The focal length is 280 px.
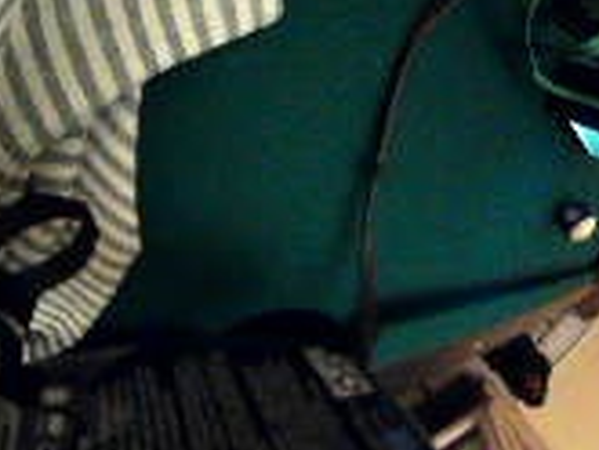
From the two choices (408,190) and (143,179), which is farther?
(408,190)

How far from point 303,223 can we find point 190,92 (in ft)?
0.325

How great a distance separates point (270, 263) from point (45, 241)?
134 millimetres

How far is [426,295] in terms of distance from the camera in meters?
0.252

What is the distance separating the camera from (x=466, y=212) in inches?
8.68

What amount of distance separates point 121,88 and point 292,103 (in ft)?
0.264

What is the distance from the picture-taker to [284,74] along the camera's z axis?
0.127 metres

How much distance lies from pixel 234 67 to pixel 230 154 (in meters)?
0.043

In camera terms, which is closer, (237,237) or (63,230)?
(63,230)

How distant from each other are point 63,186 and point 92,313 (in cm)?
8.5

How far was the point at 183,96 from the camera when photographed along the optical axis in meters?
0.117

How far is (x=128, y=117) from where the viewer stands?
99 millimetres

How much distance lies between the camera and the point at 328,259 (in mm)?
197

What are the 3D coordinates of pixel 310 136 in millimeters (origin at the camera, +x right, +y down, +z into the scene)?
(6, -48, 147)

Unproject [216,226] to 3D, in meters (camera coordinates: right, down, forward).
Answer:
(-0.048, 0.000, 0.156)

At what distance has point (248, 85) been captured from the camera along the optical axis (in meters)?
0.124

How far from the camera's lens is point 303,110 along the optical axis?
139 millimetres

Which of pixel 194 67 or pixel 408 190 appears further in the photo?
pixel 408 190

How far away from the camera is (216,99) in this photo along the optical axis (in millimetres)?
123

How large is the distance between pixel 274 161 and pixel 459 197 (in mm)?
158

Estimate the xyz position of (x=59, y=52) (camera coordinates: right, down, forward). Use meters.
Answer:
(-0.079, -0.064, 0.063)
